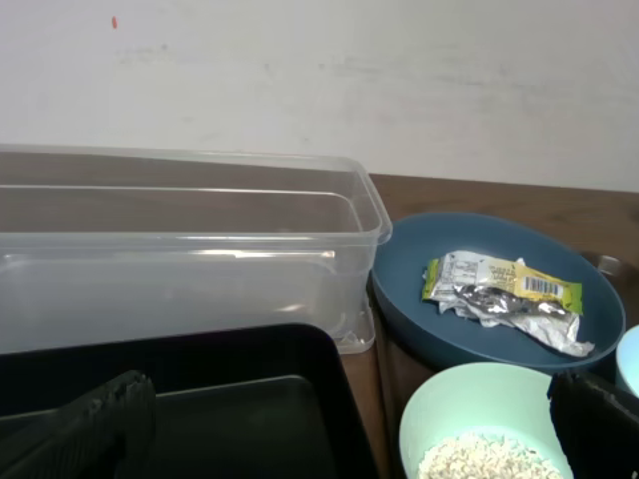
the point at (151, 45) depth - 0.513 m.
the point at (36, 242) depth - 0.252 m.
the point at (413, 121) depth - 0.574 m.
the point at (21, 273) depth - 0.268 m.
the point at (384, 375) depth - 0.300 m.
